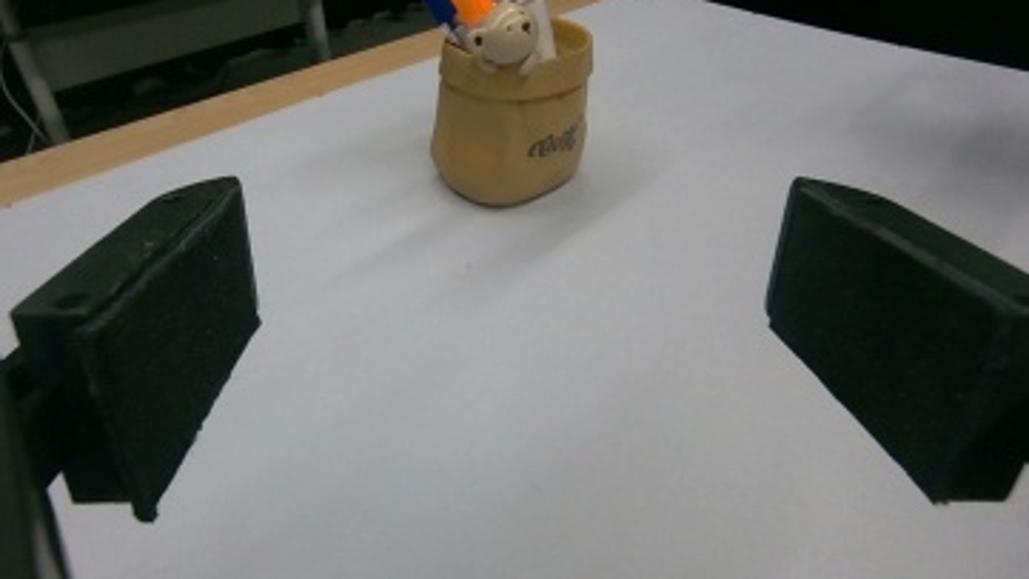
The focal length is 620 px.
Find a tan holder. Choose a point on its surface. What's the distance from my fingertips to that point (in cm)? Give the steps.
Where the fingertips would meet: at (522, 248), depth: about 11.2 cm
Tan holder: at (505, 144), depth: about 30.5 cm
Ahead = object depth - fingertip depth = 30.5 - 11.2 = 19.3 cm
Right of the fingertips: about 0.9 cm
Down from the fingertips: about -4.8 cm
Total distance = sqrt(ahead^2 + right^2 + down^2) = sqrt(19.3^2 + 0.9^2 + (-4.8)^2) = 19.9 cm
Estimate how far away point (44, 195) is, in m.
0.344
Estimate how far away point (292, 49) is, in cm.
225.6
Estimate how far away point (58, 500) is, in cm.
19.6
